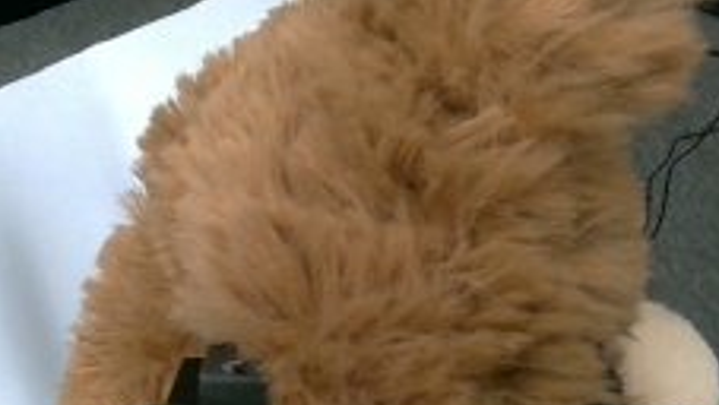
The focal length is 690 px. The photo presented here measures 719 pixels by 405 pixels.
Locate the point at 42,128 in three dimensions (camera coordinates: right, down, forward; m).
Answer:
(-0.260, -0.061, 0.555)

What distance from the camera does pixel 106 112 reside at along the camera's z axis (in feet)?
1.86

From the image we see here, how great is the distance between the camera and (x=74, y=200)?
1.711 ft

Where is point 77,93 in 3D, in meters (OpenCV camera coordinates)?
(-0.238, -0.092, 0.575)

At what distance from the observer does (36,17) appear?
1.30 metres

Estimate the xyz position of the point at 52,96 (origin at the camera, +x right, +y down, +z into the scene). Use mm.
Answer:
(-259, -89, 572)

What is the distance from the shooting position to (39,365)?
17.83 inches

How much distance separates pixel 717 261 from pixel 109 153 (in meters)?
1.15

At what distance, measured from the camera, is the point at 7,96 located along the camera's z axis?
570 millimetres

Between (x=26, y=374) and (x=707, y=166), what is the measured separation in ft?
4.39

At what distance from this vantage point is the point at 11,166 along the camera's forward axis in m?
0.54

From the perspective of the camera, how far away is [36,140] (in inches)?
21.61

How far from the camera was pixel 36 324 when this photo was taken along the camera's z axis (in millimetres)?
468

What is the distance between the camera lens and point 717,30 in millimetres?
1608
